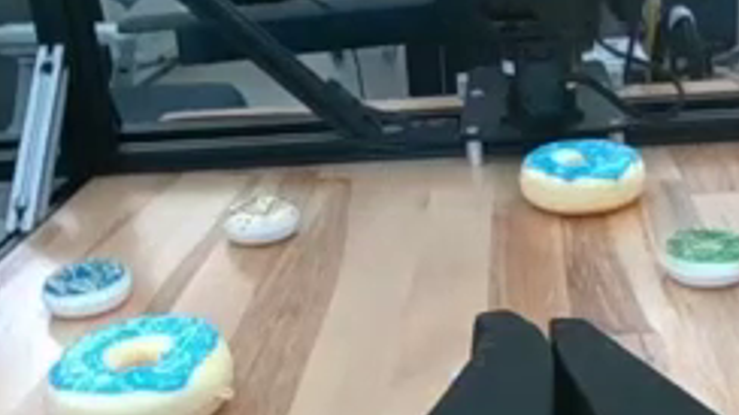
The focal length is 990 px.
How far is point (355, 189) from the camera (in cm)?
70.6
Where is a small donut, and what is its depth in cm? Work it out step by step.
Position in the image: (579, 174)
Endpoints: (522, 177), (643, 177)
Apparent size = 643 − 522 = 121 px
True size ≈ 7.7 cm
Distance = focal length × true size / apparent size = 990 × 7.7 / 121 = 63.0 cm
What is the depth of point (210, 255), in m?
0.611
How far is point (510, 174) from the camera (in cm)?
70.9
